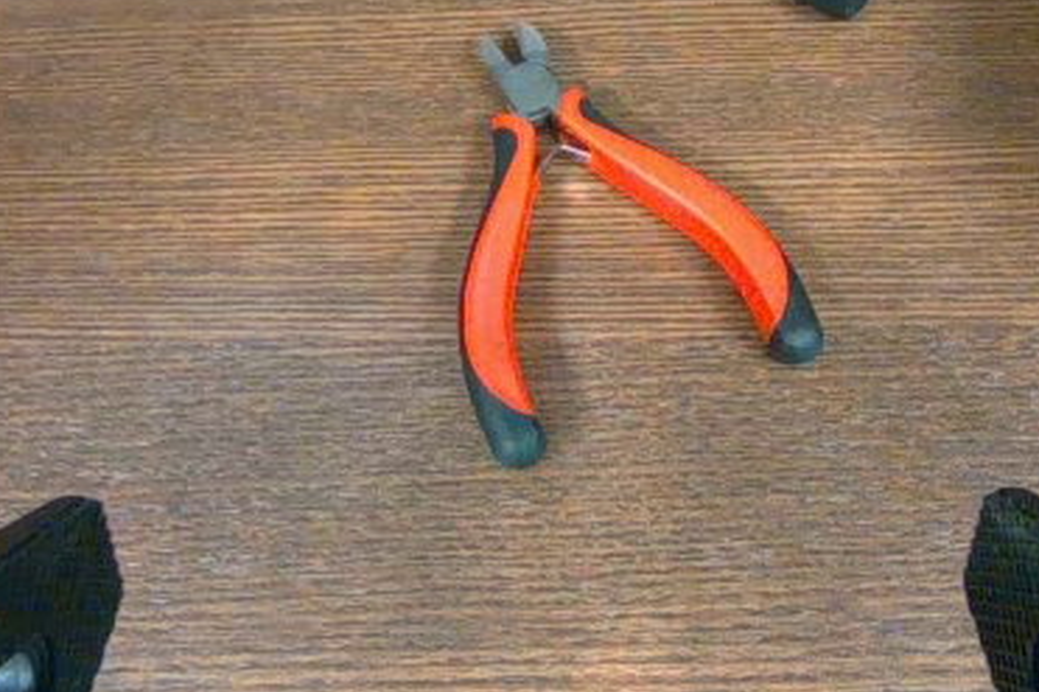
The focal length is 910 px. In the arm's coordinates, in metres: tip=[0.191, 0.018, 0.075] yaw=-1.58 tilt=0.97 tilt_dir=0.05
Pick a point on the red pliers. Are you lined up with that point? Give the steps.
Red pliers: at (687, 200)
Spot straight below the gripper: (579, 625)
Error right in the picture ≈ 0.025 m
Error up in the picture ≈ 0.085 m
Picture right, in the arm's axes = (cos(yaw), sin(yaw)) = (cos(-1.58), sin(-1.58)) = (-0.009, -1.000)
Picture up, in the arm's axes = (-sin(yaw), cos(yaw)) = (1.000, -0.009)
Move = error right × picture right + error up × picture up = 0.025 × (-0.009, -1.000) + 0.085 × (1.000, -0.009) = (0.085, -0.026) m
Goal = tip + move = (0.191, 0.018) + (0.085, -0.026) = (0.276, -0.008) m
Length of the move = √(0.085² + (-0.026)²) = 0.089 m
Lined up (within 0.02 m)? 0.089 ≥ 0.02, so no
